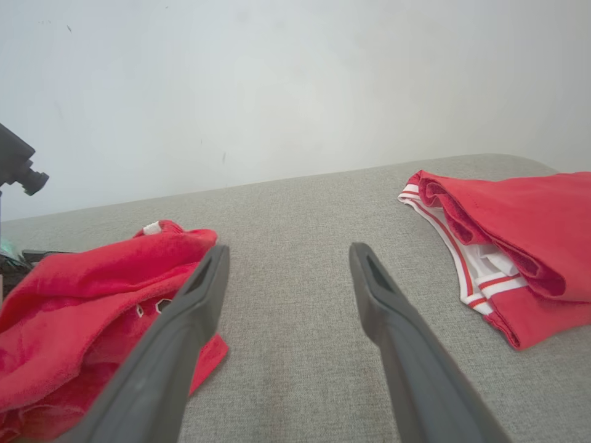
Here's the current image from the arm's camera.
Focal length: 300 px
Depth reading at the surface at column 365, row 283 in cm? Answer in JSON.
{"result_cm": 9.1}
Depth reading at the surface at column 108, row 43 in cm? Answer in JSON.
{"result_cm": 49.1}
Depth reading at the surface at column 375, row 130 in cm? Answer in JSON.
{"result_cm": 54.4}
